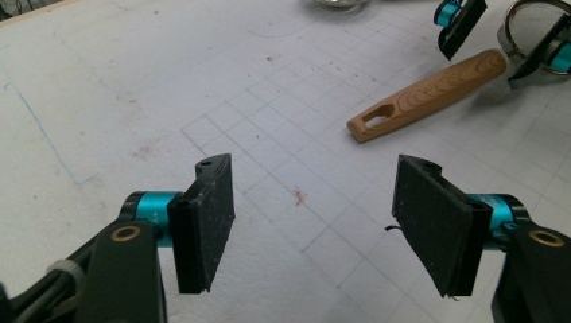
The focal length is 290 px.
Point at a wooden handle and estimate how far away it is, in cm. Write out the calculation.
Pixel: (432, 93)
Endpoints: (420, 80), (435, 110)
Size in the image = sqrt((435 - 420)**2 + (110 - 80)**2) = 34 px
Actual size ~ 2.3 cm
Distance from the camera = focal length * actual size / size in the image = 290 * 2.3 / 34 = 19.6 cm
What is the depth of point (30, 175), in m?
0.182
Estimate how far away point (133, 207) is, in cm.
7.8
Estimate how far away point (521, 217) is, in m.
0.075
